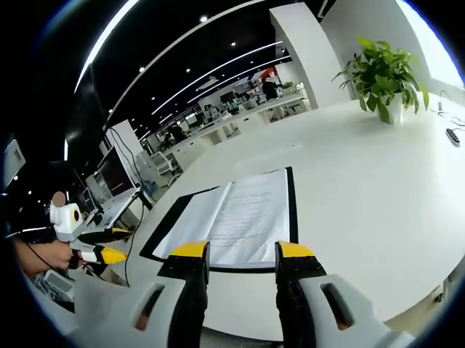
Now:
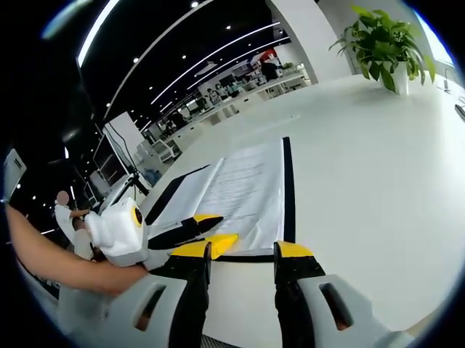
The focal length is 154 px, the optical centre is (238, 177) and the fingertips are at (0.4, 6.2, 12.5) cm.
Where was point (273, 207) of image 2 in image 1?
[280, 230]
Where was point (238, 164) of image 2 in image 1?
[246, 190]
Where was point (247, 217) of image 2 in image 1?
[257, 236]
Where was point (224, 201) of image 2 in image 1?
[235, 222]
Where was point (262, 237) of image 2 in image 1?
[271, 252]
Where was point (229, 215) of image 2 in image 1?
[242, 234]
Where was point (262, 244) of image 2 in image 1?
[271, 258]
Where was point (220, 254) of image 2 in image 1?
[234, 267]
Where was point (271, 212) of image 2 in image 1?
[278, 233]
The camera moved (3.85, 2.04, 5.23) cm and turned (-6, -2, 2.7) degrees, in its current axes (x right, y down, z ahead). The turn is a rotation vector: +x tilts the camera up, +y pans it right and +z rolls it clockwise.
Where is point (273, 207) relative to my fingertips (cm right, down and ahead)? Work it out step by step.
Match in image 1: (280, 230)
Lens distortion: too large to triangulate
Depth by eye ≈ 21.2 cm
Right of the camera ≈ 5.0 cm
Down from the camera ≈ 4.3 cm
Offset = (right, down, depth) − fingertips = (5.0, 4.3, 21.2) − (0.4, 6.2, 12.5) = (4.6, -1.9, 8.7) cm
If I closed now, would that point be between the fingertips? no
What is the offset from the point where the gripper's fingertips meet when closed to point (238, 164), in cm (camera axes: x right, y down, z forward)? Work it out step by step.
Match in image 1: (246, 190)
Lens distortion: small
With the camera's turn undone = (246, 190) rotated by (6, 2, -2.7) degrees = (252, 173)
Disparity in x = 252 − 238 = 14 px
Pixels from centre = 252 − 238 = 14 px
Depth = (focal length × move right − pixels from centre × move ahead) ÷ disparity = (154 × 3.85 − 14 × 5.23) ÷ 14 = (592.9 − 73.22) ÷ 14 = 519.68 ÷ 14 = 37.1 cm
Right of the camera = (x − centre x) × depth ÷ focal length = (238 − 238) × 37.1 ÷ 154 = 0.0 cm
Down from the camera = (y − centre y) × depth ÷ focal length = (164 − 177) × 37.1 ÷ 154 = -3.1 cm
Offset = (right, down, depth) − fingertips = (0.0, -3.1, 37.1) − (0.4, 6.2, 12.5) = (-0.4, -9.3, 24.6) cm
If I closed now, would that point be between the fingertips? no
